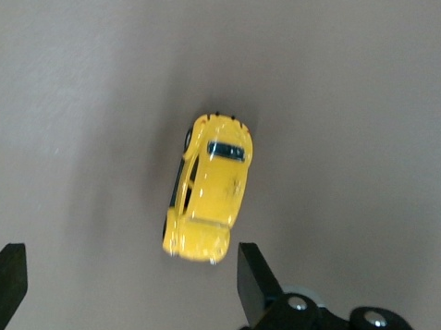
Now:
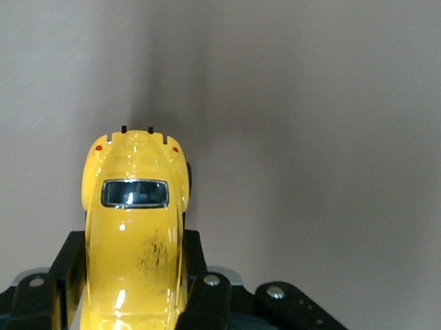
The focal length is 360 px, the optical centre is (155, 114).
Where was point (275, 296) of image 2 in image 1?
on the gripper
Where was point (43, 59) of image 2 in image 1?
[70, 101]
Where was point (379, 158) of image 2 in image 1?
[363, 246]
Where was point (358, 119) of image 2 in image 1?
[348, 206]
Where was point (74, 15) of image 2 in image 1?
[105, 67]
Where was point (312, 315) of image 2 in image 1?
on the gripper
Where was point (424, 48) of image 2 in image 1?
[418, 151]
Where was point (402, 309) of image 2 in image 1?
out of view
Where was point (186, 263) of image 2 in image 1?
on the gripper
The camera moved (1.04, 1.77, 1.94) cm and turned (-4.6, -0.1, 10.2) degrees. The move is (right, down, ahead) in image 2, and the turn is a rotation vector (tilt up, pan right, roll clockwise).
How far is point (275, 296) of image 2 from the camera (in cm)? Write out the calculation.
Same point in image 1: it moves with the camera, so can't triangulate
Depth by eye ≈ 10.5 cm
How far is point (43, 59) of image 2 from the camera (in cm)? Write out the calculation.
Same point in image 1: (70, 101)
Lens distortion: small
Corrected for the turn = (70, 101) rotated by (4.6, 0.1, -10.2) degrees = (67, 87)
Shift in y = 87 - 59 = 28 px
Pixels from centre = 87 - 114 = -27 px
Depth = (focal length * move down - pixels from centre * move ahead) / shift = (360 * 1.77 - (-27) * 1.94) / 28 = (637.2 - (-52.38)) / 28 = 689.58 / 28 = 24.6 cm
